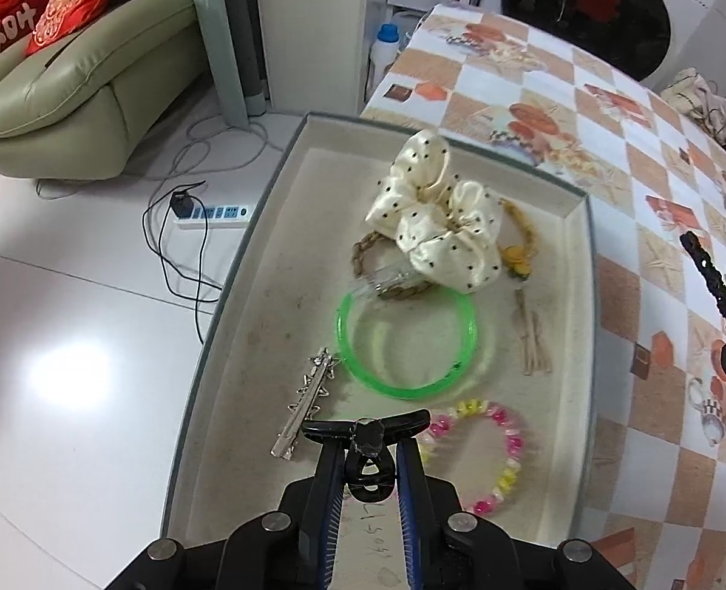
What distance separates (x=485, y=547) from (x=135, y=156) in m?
1.268

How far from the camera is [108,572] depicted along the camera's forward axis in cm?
53.7

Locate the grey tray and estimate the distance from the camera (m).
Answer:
[579, 328], 0.210 m

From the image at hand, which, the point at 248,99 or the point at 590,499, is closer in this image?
the point at 590,499

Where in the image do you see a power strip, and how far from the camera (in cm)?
[212,214], 86.3 cm

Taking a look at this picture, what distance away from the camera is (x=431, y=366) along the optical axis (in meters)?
0.205

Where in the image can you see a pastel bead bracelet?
(482, 456)

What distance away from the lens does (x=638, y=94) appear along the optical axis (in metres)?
0.371

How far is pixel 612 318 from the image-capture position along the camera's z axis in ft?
0.767

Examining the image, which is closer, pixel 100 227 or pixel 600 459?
pixel 600 459

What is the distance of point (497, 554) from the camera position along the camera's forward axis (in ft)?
0.193

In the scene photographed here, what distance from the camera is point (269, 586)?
54 millimetres

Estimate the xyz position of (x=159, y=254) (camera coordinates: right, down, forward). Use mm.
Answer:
(-502, -118, 834)

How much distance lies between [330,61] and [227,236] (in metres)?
0.535

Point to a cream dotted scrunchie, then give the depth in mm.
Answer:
(437, 219), 199 mm

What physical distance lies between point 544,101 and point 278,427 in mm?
391

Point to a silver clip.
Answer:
(306,403)

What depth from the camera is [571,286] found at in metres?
0.231

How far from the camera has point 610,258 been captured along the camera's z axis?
0.255m

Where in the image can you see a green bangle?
[406, 342]

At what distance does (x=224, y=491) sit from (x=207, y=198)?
2.914 ft

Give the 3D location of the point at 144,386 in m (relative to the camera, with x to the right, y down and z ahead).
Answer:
(-0.488, 0.184, 0.714)

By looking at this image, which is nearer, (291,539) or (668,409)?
(291,539)
